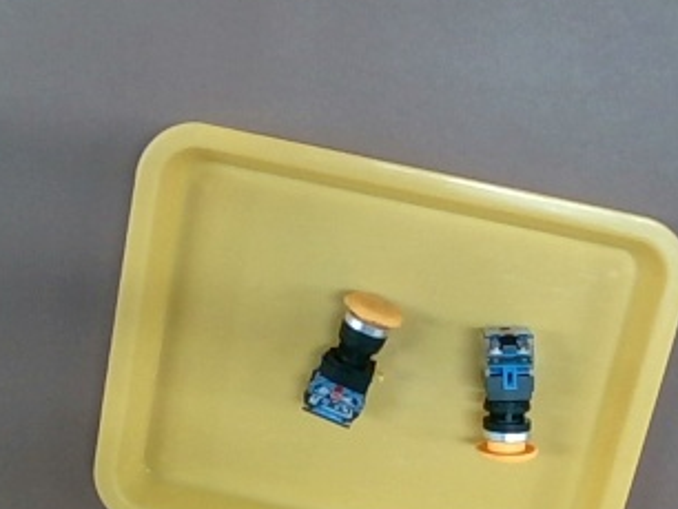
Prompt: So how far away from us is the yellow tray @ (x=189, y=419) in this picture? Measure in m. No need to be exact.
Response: 0.56 m

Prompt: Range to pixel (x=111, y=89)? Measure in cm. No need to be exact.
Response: 54 cm

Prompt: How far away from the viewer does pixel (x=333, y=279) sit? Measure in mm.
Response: 538 mm

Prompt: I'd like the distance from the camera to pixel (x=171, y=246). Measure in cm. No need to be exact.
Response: 54 cm

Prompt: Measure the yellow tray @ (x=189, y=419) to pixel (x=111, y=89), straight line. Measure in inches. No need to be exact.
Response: 8 in

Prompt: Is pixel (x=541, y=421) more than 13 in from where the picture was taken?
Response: Yep

